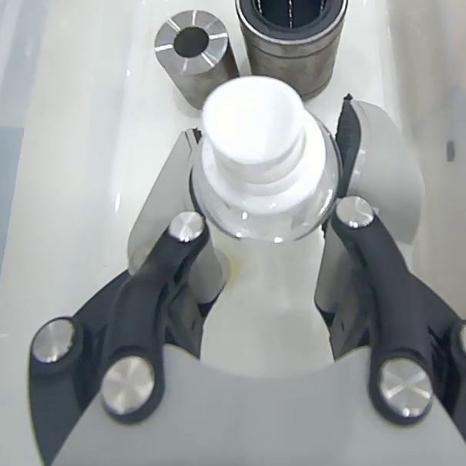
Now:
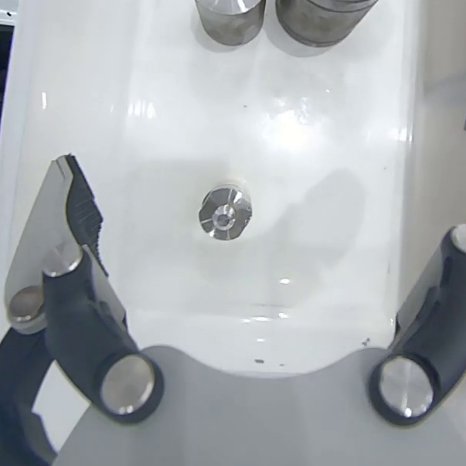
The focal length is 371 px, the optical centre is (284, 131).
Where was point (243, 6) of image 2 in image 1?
[206, 67]
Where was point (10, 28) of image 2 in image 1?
hidden
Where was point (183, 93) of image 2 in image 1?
[166, 162]
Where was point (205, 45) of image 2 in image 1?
[186, 112]
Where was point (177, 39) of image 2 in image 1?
[160, 111]
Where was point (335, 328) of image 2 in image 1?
hidden
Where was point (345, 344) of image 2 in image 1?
hidden
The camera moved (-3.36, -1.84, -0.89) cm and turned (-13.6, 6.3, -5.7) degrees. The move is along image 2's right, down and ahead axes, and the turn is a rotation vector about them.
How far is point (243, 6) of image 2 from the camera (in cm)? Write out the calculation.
In image 1: (206, 67)
Lens distortion: small
Without the rotation = (206, 67) rotated by (13.6, -6.3, 5.7) degrees = (166, -44)
Parallax in x = 166 - 243 = -77 px
Pixels from centre = 166 - 284 = -118 px
Depth = (focal length × move right - pixels from centre × move ahead) / parallax = (371 × (-3.36) - (-118) × (-0.89)) / (-77) = (-1246.56 - 105.02) / (-77) = -1351.58 / (-77) = 17.6 cm
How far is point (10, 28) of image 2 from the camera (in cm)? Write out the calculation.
In image 1: hidden, so can't triangulate
Estimated depth ≈ 43.1 cm
